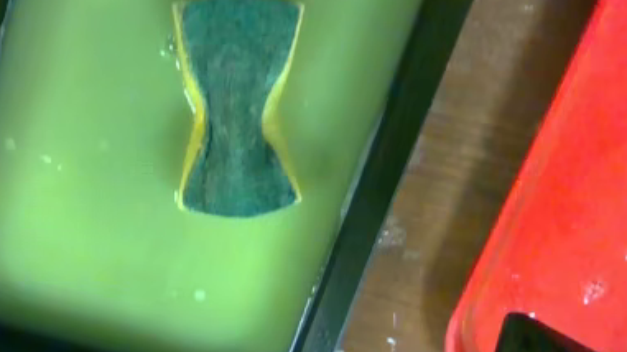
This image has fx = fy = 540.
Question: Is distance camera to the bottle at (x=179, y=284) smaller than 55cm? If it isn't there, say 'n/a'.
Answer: n/a

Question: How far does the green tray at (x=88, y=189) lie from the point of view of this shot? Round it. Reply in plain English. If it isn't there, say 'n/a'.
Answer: Depth: 24cm.

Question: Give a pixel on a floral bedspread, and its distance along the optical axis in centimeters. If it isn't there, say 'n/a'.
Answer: n/a

